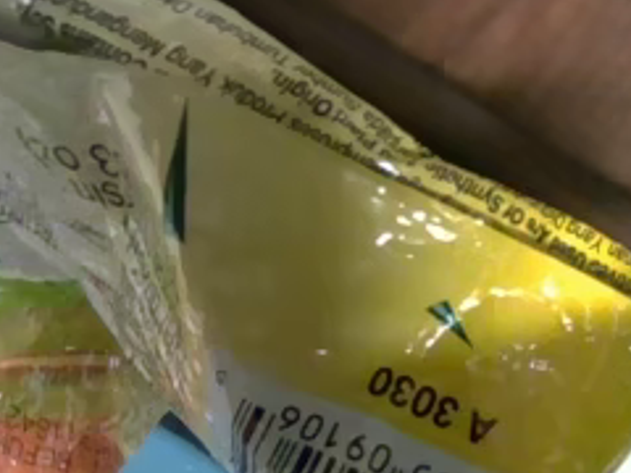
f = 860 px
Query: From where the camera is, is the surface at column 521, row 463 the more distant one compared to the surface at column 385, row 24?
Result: Nope
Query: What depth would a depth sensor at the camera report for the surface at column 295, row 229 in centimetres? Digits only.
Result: 7.8
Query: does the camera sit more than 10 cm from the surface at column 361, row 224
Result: Nope
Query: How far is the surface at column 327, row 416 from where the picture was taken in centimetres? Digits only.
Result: 7.4
